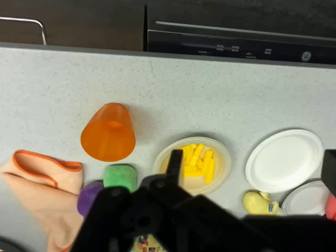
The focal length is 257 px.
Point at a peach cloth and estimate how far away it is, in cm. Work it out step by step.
Position in the image: (46, 189)
Opposite edges: (27, 209), (83, 175)
Size in the image = sqrt((83 - 27)^2 + (209 - 175)^2) = 66 px
Physical size ≈ 11.8 cm
Distance = focal length * physical size / size in the image = 257 * 11.8 / 66 = 45.9 cm
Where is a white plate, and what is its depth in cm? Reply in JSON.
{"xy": [284, 160], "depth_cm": 58.0}
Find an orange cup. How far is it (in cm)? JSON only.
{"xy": [108, 136], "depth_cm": 44.2}
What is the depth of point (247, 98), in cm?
47.9
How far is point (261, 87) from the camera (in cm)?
47.1
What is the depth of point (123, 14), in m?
1.056
